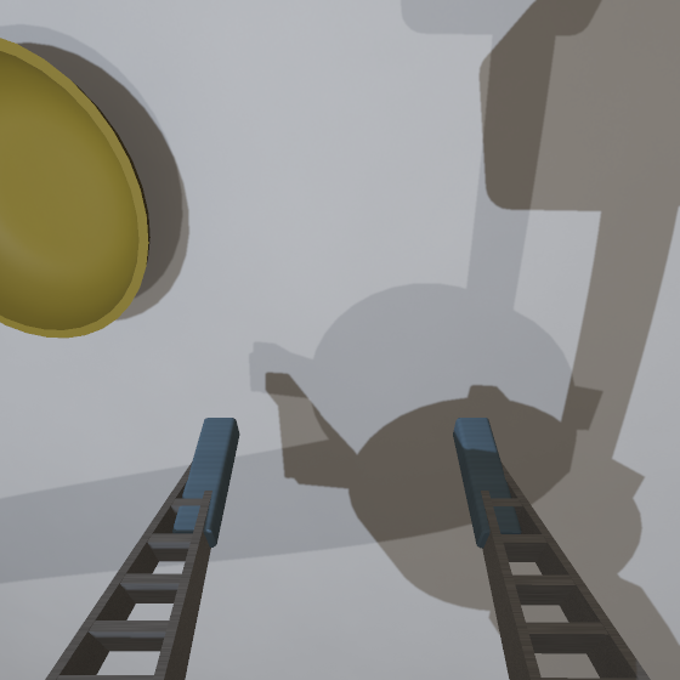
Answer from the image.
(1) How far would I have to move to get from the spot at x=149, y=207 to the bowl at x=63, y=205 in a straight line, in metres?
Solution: Around 0.029 metres, point to point.
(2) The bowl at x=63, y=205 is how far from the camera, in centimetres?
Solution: About 15.6 centimetres from the camera.
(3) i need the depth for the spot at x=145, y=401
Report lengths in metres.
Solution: That's 0.193 metres.
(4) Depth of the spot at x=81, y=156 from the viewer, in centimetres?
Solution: Close to 14.7 centimetres.
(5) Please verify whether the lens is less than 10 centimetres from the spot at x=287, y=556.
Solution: no
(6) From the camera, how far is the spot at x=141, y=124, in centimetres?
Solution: Roughly 14.3 centimetres.
